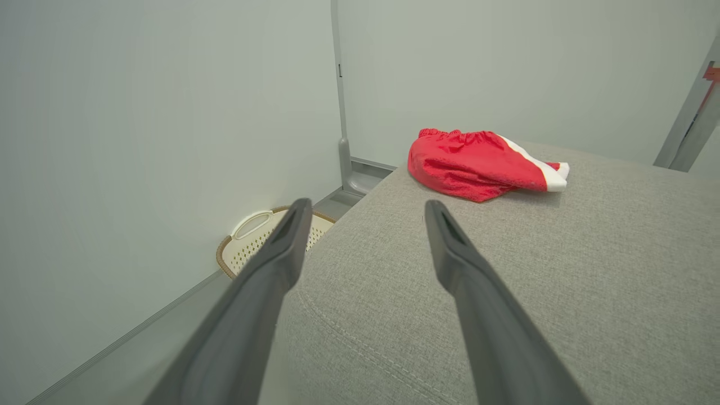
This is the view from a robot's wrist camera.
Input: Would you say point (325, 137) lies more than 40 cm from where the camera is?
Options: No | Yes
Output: Yes
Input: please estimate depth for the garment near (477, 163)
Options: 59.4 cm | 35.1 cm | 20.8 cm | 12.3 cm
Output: 35.1 cm
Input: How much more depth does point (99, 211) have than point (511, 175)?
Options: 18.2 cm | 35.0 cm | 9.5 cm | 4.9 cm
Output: 9.5 cm
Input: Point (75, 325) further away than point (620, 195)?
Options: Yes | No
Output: Yes
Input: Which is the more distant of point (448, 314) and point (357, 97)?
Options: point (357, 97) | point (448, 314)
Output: point (357, 97)
